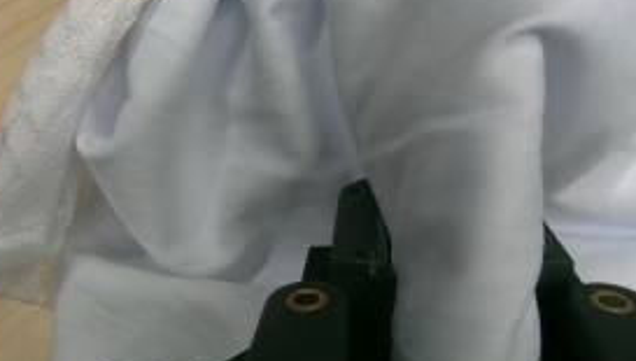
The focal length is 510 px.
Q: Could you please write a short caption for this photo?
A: Gripper at a rumpled heap
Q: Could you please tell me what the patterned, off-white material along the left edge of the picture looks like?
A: Lacy fabric
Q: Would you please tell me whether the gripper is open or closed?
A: The gripper is open, with its two jaws apart.
Q: From the camera, how far is the surface at column 376, row 357, in centimetres? Leave out the unit.
A: 8
Q: What distance separates the soft white cloth garment at column 495, row 85 from the surface at column 446, row 68, in centimetres? Leave out the unit.
A: 1
